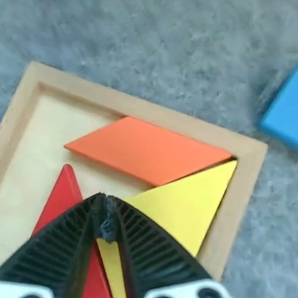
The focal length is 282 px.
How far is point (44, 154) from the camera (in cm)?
16.0
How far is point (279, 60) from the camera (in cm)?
14.9
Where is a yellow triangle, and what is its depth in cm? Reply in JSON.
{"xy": [192, 205], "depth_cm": 13.5}
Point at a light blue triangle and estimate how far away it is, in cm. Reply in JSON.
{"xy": [291, 112], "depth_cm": 13.3}
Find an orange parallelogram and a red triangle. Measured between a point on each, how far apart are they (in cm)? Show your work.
Orange parallelogram: at (148, 151), depth ≈ 14.3 cm
Red triangle: at (63, 198), depth ≈ 14.4 cm
Gap in the image plane ≈ 5.0 cm
Depth gap = 14.4 - 14.3 = 0.1 cm
Straight-line distance = √(gap in the image plane² + depth gap²) = √(5.0² + 0.1²) = 5.0 cm
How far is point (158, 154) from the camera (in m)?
0.14
